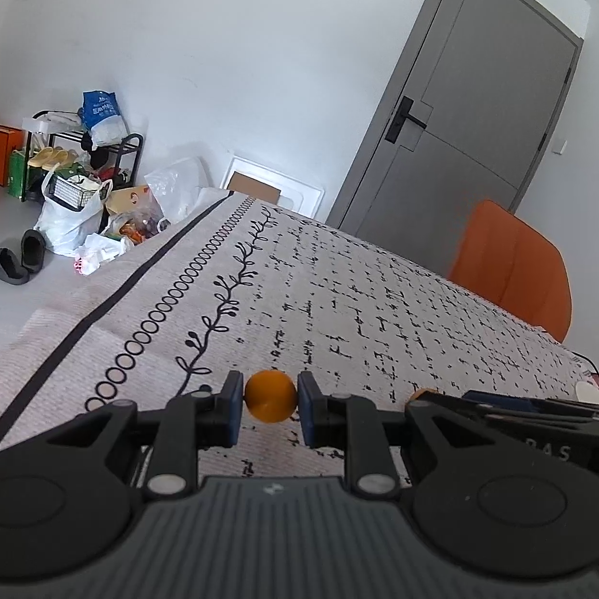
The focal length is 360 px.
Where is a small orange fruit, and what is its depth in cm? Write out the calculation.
Position in the image: (269, 393)
Endpoints: (271, 370), (271, 423)
Size in the image = 423 - 370 = 53 px
Physical size: about 2.1 cm
Distance = focal length * physical size / size in the image = 360 * 2.1 / 53 = 14.3 cm
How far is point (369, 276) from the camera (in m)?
0.40
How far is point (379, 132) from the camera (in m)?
1.47
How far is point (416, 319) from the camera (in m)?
0.35
